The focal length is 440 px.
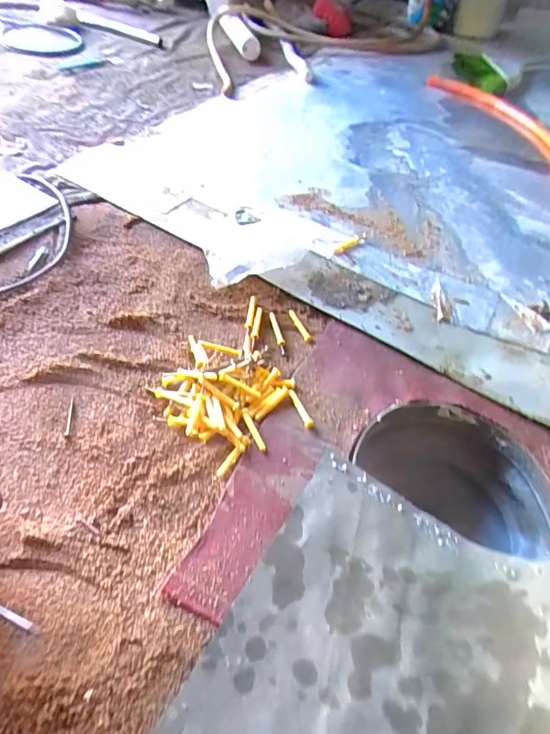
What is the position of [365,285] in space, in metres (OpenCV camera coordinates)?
(0.142, -0.127, 0.683)

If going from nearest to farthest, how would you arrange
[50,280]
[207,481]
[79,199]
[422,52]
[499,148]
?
1. [207,481]
2. [50,280]
3. [79,199]
4. [499,148]
5. [422,52]

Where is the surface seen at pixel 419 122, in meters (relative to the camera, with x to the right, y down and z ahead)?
(0.352, -0.597, 1.062)

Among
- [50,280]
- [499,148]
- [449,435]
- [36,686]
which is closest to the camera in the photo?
[36,686]

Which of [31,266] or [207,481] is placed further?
[31,266]

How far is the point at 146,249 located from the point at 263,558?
0.518 m

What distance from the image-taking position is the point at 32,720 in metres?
0.339

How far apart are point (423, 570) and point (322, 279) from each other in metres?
0.429

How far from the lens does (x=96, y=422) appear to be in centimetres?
52.1

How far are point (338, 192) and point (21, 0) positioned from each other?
54.16 inches

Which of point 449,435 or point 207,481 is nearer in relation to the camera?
point 207,481

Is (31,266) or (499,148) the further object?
(499,148)

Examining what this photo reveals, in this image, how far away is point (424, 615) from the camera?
0.405 metres

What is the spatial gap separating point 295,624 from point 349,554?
83mm

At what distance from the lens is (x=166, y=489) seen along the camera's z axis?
0.473 m

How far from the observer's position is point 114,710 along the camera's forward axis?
0.352 m

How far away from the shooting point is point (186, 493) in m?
0.472

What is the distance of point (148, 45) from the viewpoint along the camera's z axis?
1.319m

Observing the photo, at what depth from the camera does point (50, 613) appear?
1.289 feet

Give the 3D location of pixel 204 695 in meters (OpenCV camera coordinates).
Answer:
(-0.058, 0.273, 0.362)

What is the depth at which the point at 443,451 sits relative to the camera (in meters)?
0.590

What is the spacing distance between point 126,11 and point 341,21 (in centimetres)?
76.4

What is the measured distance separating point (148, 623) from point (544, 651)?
1.126 feet
